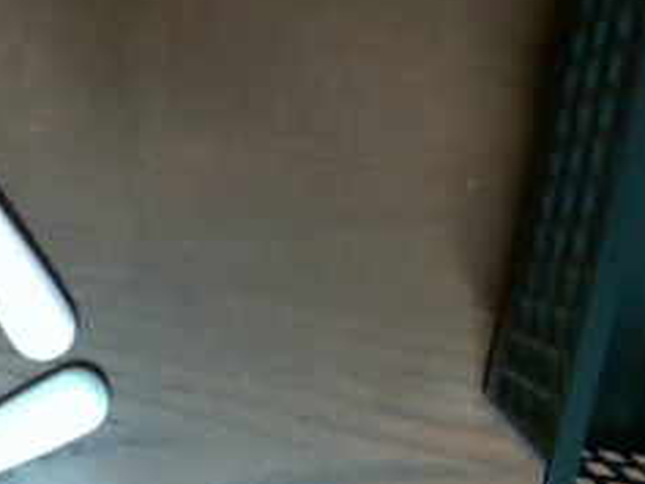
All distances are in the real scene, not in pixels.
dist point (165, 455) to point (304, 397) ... 5.2cm
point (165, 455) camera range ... 29.6cm
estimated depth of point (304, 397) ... 30.5cm
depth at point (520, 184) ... 31.6cm
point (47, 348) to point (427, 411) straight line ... 13.3cm
